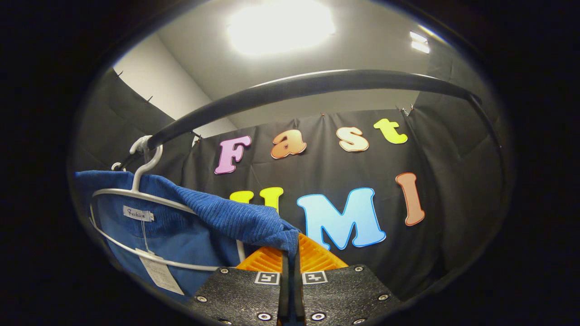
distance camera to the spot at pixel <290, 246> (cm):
10.3
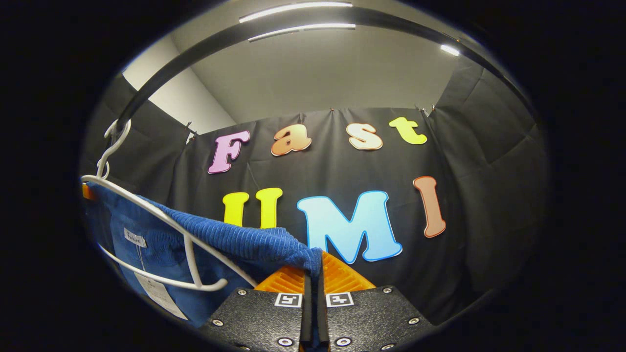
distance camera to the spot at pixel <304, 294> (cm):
7.2
